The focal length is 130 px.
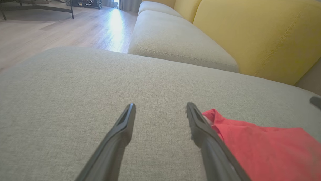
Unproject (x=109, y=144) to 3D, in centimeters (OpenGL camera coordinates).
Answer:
(-2.6, -2.8, -6.6)

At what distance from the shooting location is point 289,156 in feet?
0.473

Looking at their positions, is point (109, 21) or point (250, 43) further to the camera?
point (109, 21)

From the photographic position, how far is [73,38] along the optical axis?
127.3cm

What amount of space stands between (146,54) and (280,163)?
52.0 cm

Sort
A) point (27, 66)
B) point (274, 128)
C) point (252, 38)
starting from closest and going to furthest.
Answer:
point (274, 128) → point (27, 66) → point (252, 38)

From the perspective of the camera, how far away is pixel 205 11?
1.209 m

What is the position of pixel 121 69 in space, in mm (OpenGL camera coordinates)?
(-90, 49, -299)

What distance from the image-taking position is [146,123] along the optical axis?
7.42 inches

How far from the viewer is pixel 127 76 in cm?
27.7

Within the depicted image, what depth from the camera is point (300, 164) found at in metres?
0.136

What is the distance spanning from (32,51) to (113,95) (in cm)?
118.6

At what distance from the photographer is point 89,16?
207.7cm

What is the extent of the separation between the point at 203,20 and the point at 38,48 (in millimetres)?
1434

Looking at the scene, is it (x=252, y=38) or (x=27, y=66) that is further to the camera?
(x=252, y=38)

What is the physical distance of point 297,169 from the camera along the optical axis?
13.1 centimetres

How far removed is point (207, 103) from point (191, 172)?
5.38 inches
